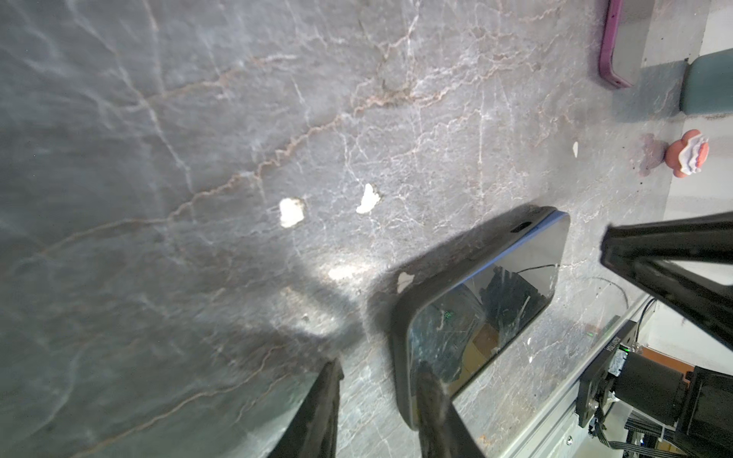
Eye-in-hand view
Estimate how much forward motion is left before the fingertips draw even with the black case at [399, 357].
0.6 inches forward.
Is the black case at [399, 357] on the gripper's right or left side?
Looks like right.
